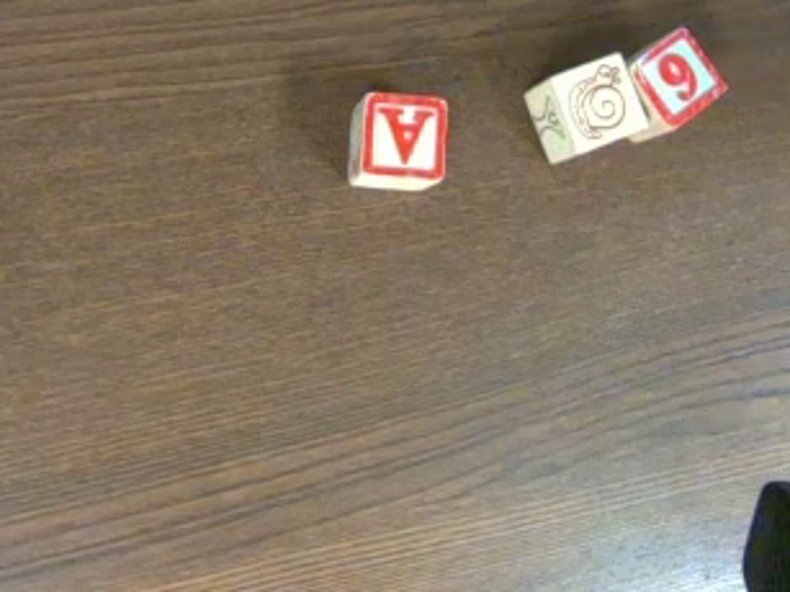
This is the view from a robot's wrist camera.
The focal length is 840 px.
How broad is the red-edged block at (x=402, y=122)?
3 cm.

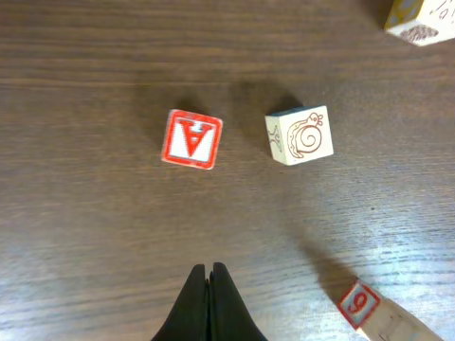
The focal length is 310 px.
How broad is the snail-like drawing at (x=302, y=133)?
2 cm.

